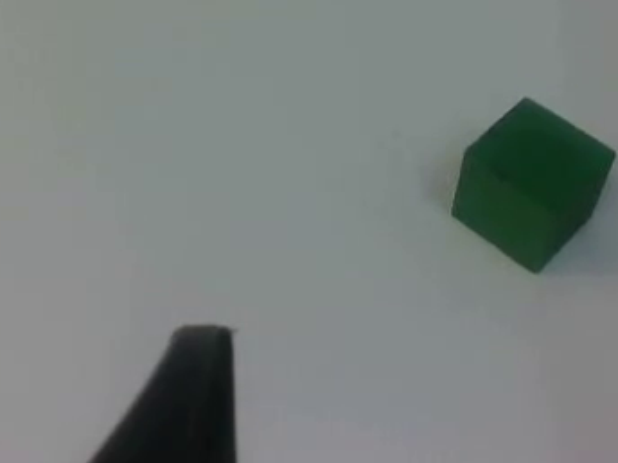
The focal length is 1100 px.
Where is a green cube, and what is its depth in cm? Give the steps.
Position in the image: (532, 176)
Edge pixels: (489, 241), (569, 122)
Span in pixels = √((569 - 489)² + (241 - 122)²) = 143 px
True span ≈ 6.7 cm
Distance from the camera = focal length × true span / span in pixels = 1100 × 6.7 / 143 = 51.5 cm
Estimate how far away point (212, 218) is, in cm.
53.4
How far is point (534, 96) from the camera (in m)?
0.594
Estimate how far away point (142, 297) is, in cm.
50.4
